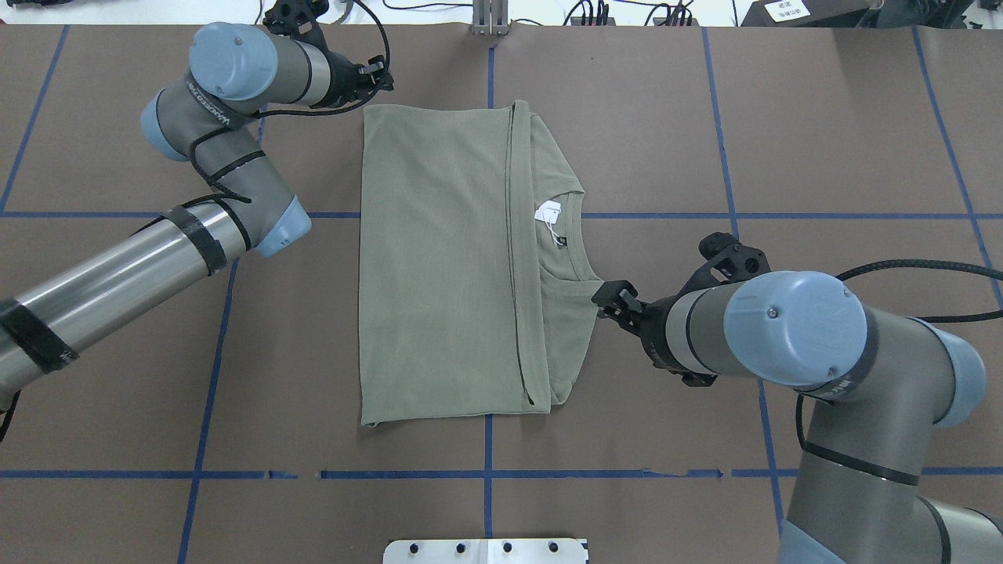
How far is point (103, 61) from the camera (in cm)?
100.0
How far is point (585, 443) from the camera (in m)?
0.77
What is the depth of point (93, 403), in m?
0.79
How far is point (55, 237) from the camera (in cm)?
87.2
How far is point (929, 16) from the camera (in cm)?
113.8
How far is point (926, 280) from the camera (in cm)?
86.4
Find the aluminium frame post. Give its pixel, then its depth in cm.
(490, 17), 99.1 cm
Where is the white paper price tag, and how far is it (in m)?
(548, 212), 0.897 m
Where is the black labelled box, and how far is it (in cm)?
(778, 13), 110.0 cm
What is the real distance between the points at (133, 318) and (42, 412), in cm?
36.8
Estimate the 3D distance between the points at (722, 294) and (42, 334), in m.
0.60
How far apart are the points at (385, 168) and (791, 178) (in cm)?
68.5
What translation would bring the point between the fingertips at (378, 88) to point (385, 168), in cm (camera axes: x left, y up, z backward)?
-0.3, -11.7, -4.4
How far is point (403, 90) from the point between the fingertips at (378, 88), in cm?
12.7
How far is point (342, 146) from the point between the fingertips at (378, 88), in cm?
13.1
